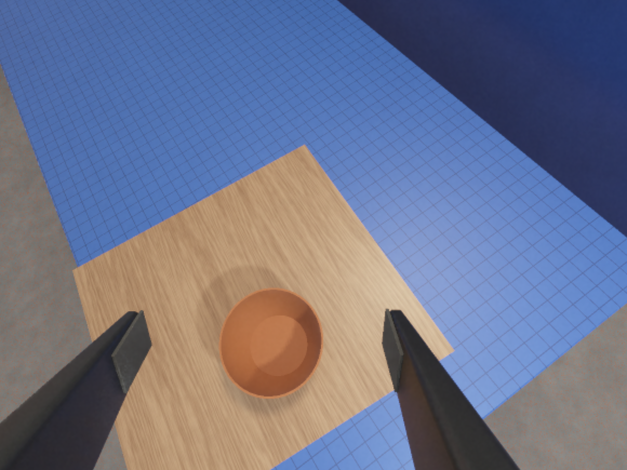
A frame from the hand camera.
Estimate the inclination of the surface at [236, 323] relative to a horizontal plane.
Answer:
approximately 70°
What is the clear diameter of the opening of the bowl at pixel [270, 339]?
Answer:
approximately 105 mm
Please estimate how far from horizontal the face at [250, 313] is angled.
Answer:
approximately 64°
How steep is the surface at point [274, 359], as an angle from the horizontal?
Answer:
approximately 0°
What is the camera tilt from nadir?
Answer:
approximately 23°
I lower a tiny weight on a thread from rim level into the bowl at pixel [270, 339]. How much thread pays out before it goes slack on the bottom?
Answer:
approximately 47 mm
